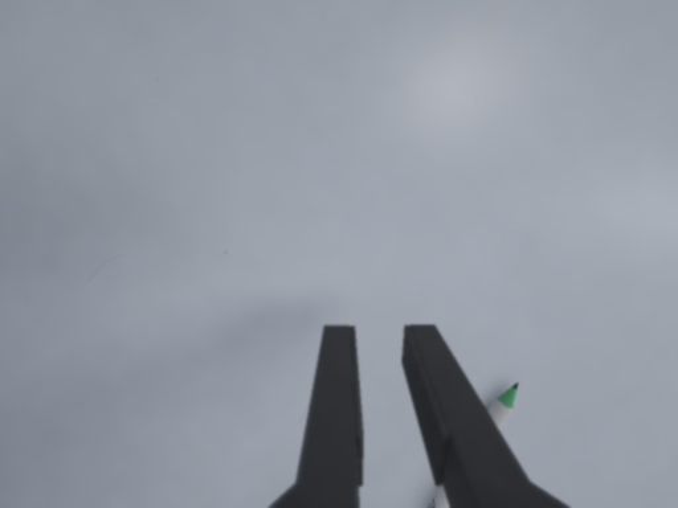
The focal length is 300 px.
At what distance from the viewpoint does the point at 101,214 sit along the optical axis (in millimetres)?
102

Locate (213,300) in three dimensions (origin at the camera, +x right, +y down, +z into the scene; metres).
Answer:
(-0.049, 0.018, 0.117)

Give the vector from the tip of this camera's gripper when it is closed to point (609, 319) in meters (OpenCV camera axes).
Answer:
(0.122, 0.007, 0.063)

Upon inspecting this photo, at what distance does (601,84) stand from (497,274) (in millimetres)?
78

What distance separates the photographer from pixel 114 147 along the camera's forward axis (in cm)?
9.5

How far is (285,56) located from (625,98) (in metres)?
0.124

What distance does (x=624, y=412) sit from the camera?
0.565 feet

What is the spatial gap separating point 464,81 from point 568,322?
122mm

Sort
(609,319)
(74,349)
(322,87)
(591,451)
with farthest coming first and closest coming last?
(591,451), (609,319), (74,349), (322,87)

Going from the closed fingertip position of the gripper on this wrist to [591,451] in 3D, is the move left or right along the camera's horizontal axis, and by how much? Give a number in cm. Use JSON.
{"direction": "right", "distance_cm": 14.2}

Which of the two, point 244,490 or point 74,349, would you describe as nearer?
point 74,349

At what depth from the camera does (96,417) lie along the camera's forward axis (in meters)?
0.129

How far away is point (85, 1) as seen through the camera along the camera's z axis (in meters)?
0.083

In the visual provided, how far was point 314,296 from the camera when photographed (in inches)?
4.82

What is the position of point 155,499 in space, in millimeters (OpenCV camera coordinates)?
(-92, 123, 150)

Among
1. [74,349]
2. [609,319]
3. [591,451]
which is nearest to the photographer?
[74,349]

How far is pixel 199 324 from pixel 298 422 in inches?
2.71

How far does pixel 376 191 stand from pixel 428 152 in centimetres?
2.3

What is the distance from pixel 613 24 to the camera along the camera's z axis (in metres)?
0.101

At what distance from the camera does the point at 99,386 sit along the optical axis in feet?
0.407

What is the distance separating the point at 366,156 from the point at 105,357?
0.129 meters

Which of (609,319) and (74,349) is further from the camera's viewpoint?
(609,319)

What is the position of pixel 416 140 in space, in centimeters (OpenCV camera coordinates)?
(2.8, -4.0, 10.6)

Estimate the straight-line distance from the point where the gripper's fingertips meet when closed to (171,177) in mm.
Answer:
86

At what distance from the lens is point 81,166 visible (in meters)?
0.096

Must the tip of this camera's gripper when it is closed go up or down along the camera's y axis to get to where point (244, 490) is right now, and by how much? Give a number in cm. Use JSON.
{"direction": "down", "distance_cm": 9.7}
